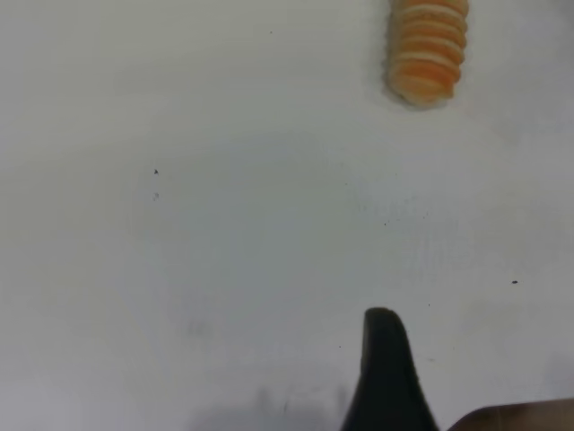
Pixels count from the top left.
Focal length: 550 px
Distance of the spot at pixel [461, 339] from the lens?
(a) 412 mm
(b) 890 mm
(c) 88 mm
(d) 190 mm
a
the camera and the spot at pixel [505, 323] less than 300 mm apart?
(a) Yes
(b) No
b
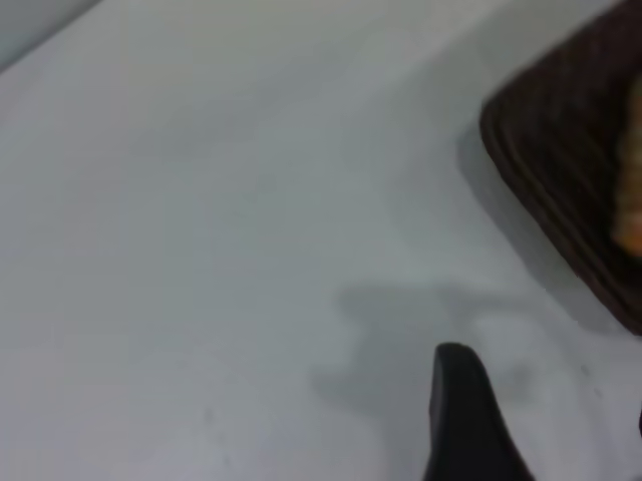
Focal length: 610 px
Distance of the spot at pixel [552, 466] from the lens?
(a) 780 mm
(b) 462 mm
b
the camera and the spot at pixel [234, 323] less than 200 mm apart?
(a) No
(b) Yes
a
